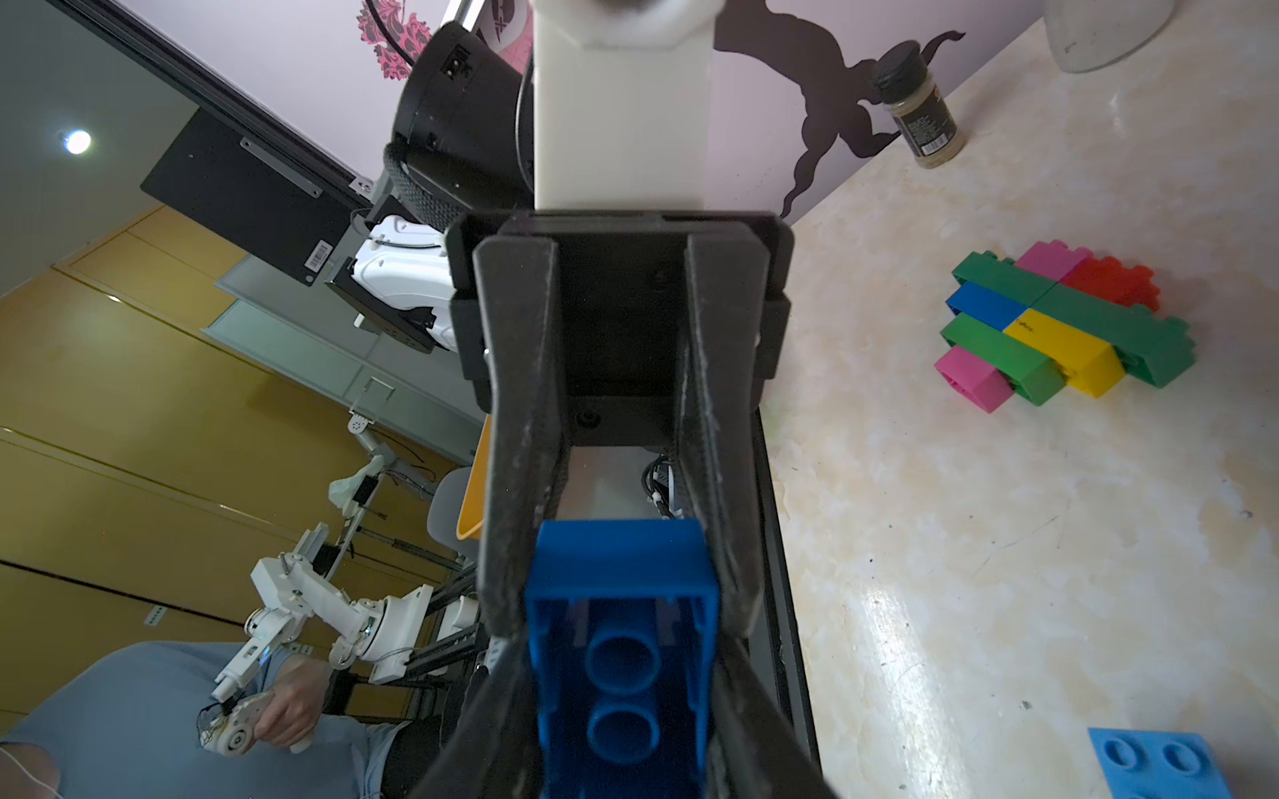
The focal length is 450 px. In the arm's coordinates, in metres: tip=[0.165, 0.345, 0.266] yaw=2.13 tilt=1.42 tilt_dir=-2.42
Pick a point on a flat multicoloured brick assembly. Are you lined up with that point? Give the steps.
Flat multicoloured brick assembly: pixel (1059, 325)
Spot straight below the gripper: (628, 643)
Error right in the picture ~ 0.147 m
Error up in the picture ~ 0.189 m
Picture right, in the arm's axes = (cos(yaw), sin(yaw)) = (cos(2.13), sin(2.13)) = (-0.531, 0.848)
Picture up, in the arm's axes = (-sin(yaw), cos(yaw)) = (-0.848, -0.531)
Move = error right * picture right + error up * picture up = 0.147 * (-0.531, 0.848) + 0.189 * (-0.848, -0.531) = (-0.238, 0.024) m
Goal = tip + move = (0.165, 0.345) + (-0.238, 0.024) = (-0.073, 0.369) m
Length of the move = sqrt((-0.238)**2 + 0.024**2) = 0.239 m
Lined up (within 0.02 m)? 0.239 >= 0.02, so no
